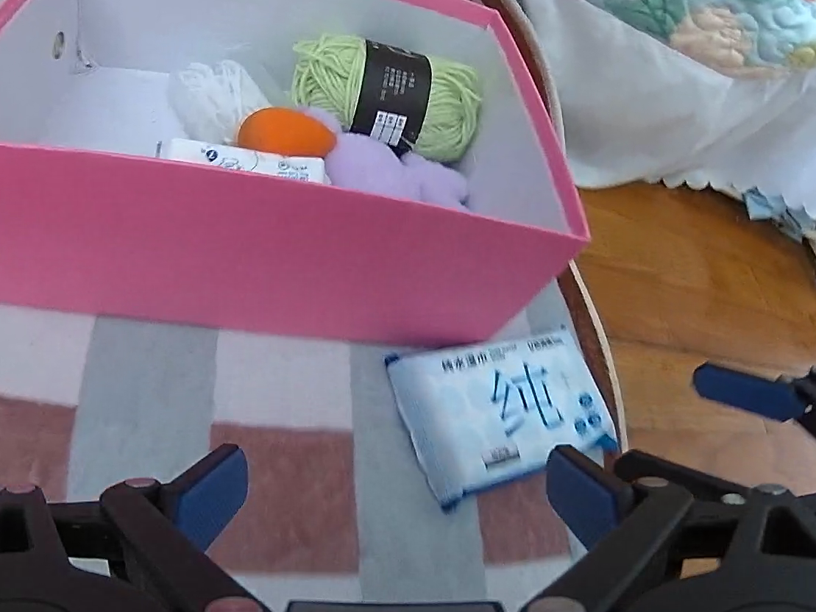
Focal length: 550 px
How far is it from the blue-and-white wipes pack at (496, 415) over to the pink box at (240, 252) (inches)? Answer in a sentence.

The segment joining the blue-and-white wipes pack at (496, 415) and the pink box at (240, 252) has a length of 5.9 in.

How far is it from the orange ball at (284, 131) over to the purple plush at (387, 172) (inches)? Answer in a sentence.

The segment joining the orange ball at (284, 131) and the purple plush at (387, 172) has a length of 2.5 in.

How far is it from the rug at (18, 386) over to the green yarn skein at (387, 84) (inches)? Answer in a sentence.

The segment joining the rug at (18, 386) and the green yarn skein at (387, 84) has a length of 10.2 in.

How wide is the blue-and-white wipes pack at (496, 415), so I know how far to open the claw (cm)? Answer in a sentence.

The real-world width of the blue-and-white wipes pack at (496, 415) is close to 7.4 cm.

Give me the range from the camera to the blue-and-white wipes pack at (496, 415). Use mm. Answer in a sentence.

Along the camera's viewing axis, the blue-and-white wipes pack at (496, 415) is 277 mm out.

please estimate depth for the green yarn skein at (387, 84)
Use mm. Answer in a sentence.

The distance from the camera to the green yarn skein at (387, 84) is 304 mm.

